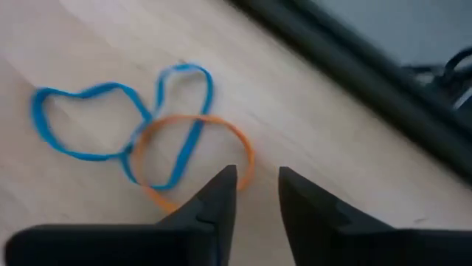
(1) The short orange stretch at (166, 204), left or right of the fingertips, and how much, in inches? Reply in plain English.
Solution: 2.0 in to the left or so.
(2) How far must you still advance to be level with the short orange stretch at (166, 204), in inches? Reply in plain English.
Solution: Still 0.5 in.
(3) In the eye-in-hand camera, how far vertically is the short orange stretch at (166, 204) from the gripper's approach line, in inches? Reply in plain English.
Solution: Around 1.0 in down, I think.
